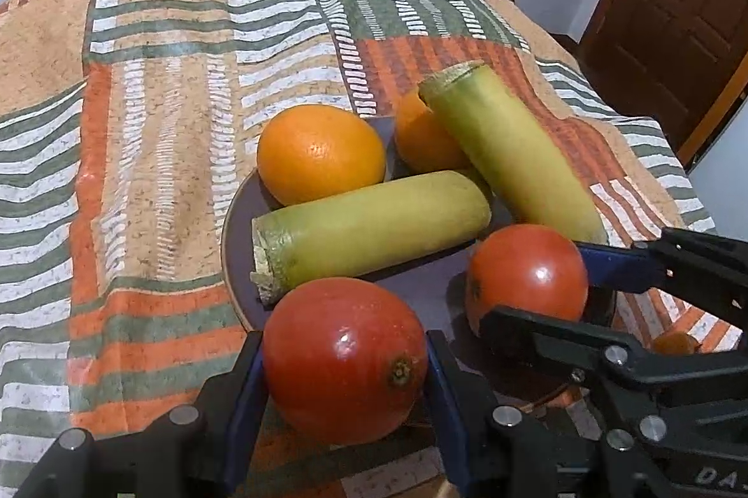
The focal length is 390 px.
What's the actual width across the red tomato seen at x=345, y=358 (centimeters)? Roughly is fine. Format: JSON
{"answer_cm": 4}

